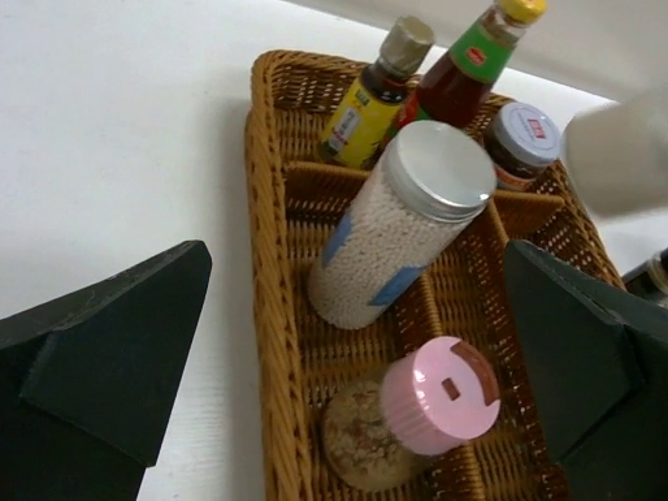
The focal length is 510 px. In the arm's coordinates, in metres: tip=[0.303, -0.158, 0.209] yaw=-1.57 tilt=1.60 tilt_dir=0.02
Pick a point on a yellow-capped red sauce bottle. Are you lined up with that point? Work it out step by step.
Yellow-capped red sauce bottle: at (477, 65)
Going straight down, the gripper lands at: (215, 437)
Offset right in the picture ≈ 0.107 m
Offset up in the picture ≈ 0.219 m
Picture right, in the arm's axes = (cos(yaw), sin(yaw)) = (cos(-1.57), sin(-1.57)) = (0.001, -1.000)
Picture up, in the arm's axes = (-sin(yaw), cos(yaw)) = (1.000, 0.001)
Move = offset right × picture right + offset up × picture up = 0.107 × (0.001, -1.000) + 0.219 × (1.000, 0.001) = (0.219, -0.107) m
New position = tip + move = (0.303, -0.158) + (0.219, -0.107) = (0.522, -0.265) m
Distance to move = √(0.219² + (-0.107)²) = 0.244 m
Lined up (within 0.02 m)? 0.244 ≥ 0.02, so no
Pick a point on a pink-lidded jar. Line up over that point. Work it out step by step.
Pink-lidded jar: at (438, 396)
Going straight down, the gripper lands at: (215, 437)
Offset right in the picture ≈ 0.077 m
Offset up in the picture ≈ -0.003 m
Picture right, in the arm's axes = (cos(yaw), sin(yaw)) = (cos(-1.57), sin(-1.57)) = (0.001, -1.000)
Picture up, in the arm's axes = (-sin(yaw), cos(yaw)) = (1.000, 0.001)
Move = offset right × picture right + offset up × picture up = 0.077 × (0.001, -1.000) + (-0.003) × (1.000, 0.001) = (-0.003, -0.077) m
New position = tip + move = (0.303, -0.158) + (-0.003, -0.077) = (0.300, -0.235) m
Distance to move = √((-0.003)² + (-0.077)²) = 0.077 m
Lined up before the move (within 0.02 m)? 0.077 ≥ 0.02, so no
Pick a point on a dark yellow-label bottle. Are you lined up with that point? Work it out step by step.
Dark yellow-label bottle: at (374, 104)
Going straight down, the gripper lands at: (215, 437)
Offset right in the picture ≈ 0.047 m
Offset up in the picture ≈ 0.193 m
Picture right, in the arm's axes = (cos(yaw), sin(yaw)) = (cos(-1.57), sin(-1.57)) = (0.001, -1.000)
Picture up, in the arm's axes = (-sin(yaw), cos(yaw)) = (1.000, 0.001)
Move = offset right × picture right + offset up × picture up = 0.047 × (0.001, -1.000) + 0.193 × (1.000, 0.001) = (0.193, -0.047) m
New position = tip + move = (0.303, -0.158) + (0.193, -0.047) = (0.496, -0.205) m
Distance to move = √(0.193² + (-0.047)²) = 0.199 m
Lined up (within 0.02 m)? 0.199 ≥ 0.02, so no
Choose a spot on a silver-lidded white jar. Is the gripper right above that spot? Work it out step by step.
Silver-lidded white jar: at (399, 220)
Going straight down, the gripper lands at: (215, 437)
Offset right in the picture ≈ 0.050 m
Offset up in the picture ≈ 0.074 m
Picture right, in the arm's axes = (cos(yaw), sin(yaw)) = (cos(-1.57), sin(-1.57)) = (0.001, -1.000)
Picture up, in the arm's axes = (-sin(yaw), cos(yaw)) = (1.000, 0.001)
Move = offset right × picture right + offset up × picture up = 0.050 × (0.001, -1.000) + 0.074 × (1.000, 0.001) = (0.074, -0.050) m
New position = tip + move = (0.303, -0.158) + (0.074, -0.050) = (0.377, -0.208) m
Distance to move = √(0.074² + (-0.050)²) = 0.089 m
Lined up (within 0.02 m)? 0.089 ≥ 0.02, so no
